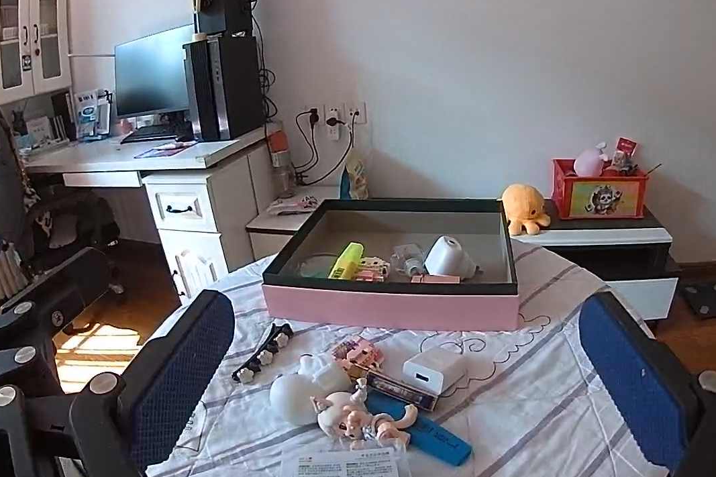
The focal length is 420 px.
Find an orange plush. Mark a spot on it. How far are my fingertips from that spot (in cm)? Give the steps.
Where the fingertips would meet: at (406, 292), depth: about 12.9 cm
Orange plush: at (525, 207), depth: about 130.3 cm
Forward = object depth - fingertip depth = 130.3 - 12.9 = 117.4 cm
Right of the fingertips: about 39.3 cm
Down from the fingertips: about 5.7 cm
Distance = sqrt(forward^2 + right^2 + down^2) = sqrt(117.4^2 + 39.3^2 + 5.7^2) = 123.9 cm
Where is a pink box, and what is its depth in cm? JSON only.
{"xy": [484, 301], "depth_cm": 40.3}
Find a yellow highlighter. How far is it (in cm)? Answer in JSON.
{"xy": [349, 259], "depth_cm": 49.4}
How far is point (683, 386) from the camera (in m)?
0.06
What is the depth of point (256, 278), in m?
0.53
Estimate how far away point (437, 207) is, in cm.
62.9
